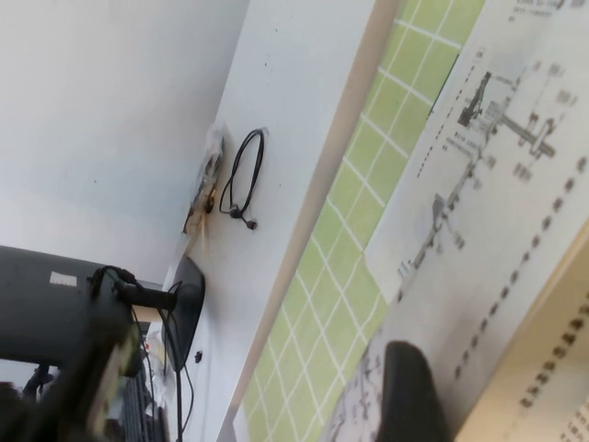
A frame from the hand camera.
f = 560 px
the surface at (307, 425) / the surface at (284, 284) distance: 17.5 centimeters
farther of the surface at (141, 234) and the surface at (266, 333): the surface at (141, 234)
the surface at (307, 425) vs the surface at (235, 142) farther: the surface at (235, 142)
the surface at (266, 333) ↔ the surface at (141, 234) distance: 60.9 centimeters
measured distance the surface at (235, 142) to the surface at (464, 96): 57.8 centimeters
